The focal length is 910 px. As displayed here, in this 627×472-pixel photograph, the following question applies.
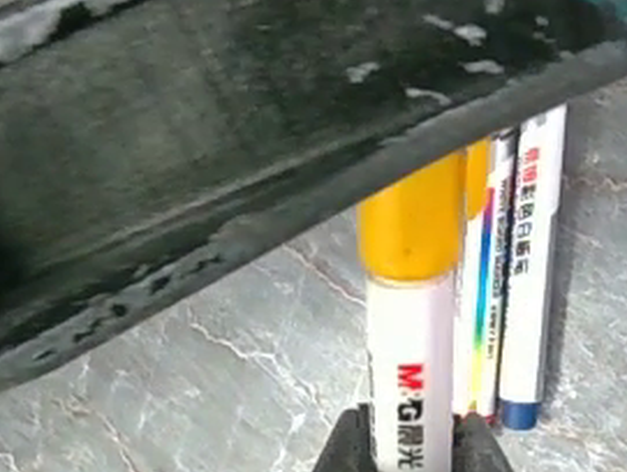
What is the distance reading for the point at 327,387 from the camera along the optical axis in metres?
0.251

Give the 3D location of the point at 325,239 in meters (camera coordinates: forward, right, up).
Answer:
(0.251, 0.004, -0.001)

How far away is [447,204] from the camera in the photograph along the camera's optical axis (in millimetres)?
92

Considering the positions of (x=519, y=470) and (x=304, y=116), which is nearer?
(x=304, y=116)

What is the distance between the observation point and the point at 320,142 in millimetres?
79

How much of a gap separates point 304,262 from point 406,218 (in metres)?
0.163

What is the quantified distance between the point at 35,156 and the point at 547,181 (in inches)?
5.83

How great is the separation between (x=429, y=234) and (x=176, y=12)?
0.034m

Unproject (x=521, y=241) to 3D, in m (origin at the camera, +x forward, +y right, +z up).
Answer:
(0.210, 0.049, -0.001)

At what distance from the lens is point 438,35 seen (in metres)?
0.075

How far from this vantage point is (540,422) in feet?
0.718

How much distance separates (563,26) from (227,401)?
0.691 ft

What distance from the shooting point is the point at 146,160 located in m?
0.080

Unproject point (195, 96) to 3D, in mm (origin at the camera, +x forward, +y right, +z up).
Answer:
(78, -9, 11)

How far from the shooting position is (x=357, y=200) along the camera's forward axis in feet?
0.260

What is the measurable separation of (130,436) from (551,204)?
0.513 feet

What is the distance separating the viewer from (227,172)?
0.263 feet

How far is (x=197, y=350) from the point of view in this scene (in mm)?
274

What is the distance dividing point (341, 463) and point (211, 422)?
16.5cm
